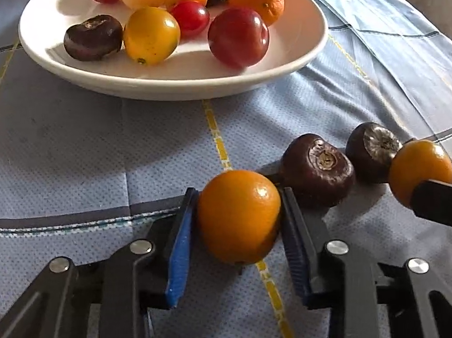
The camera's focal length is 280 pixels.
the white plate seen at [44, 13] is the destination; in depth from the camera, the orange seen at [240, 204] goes farther
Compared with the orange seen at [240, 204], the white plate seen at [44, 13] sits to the left in the photo.
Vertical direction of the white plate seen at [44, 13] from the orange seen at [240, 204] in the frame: up
